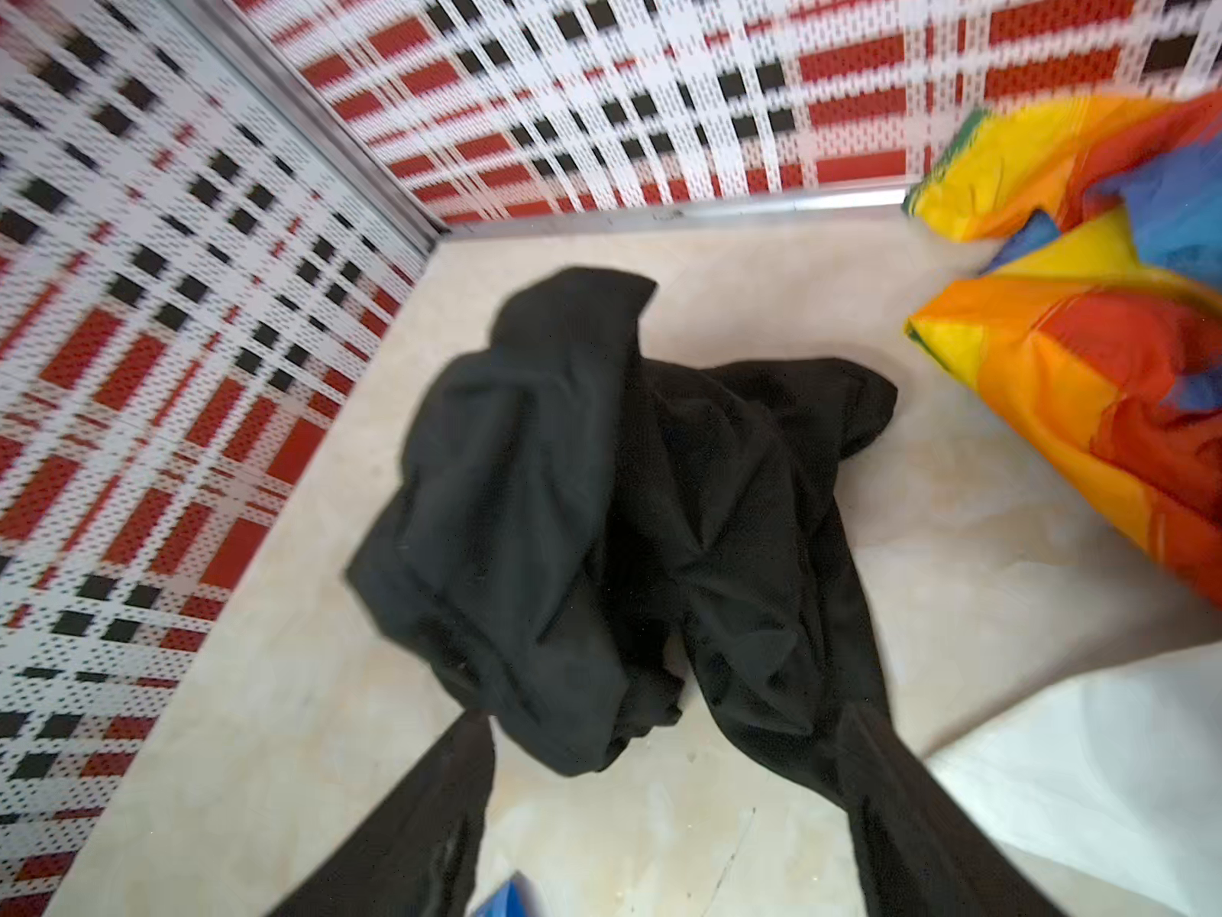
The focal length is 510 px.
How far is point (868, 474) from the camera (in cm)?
28.9
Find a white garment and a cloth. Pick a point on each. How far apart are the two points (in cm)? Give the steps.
White garment: pixel (1194, 772), depth ~ 15.7 cm
Cloth: pixel (567, 498), depth ~ 17.2 cm
Gap across the image ~ 20.9 cm
Depth gap = 17.2 - 15.7 = 1.5 cm
Total distance = sqrt(gap across the image**2 + depth gap**2) = sqrt(20.9**2 + 1.5**2) = 21.0 cm
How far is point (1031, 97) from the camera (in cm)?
32.7
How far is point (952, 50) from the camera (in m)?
0.320
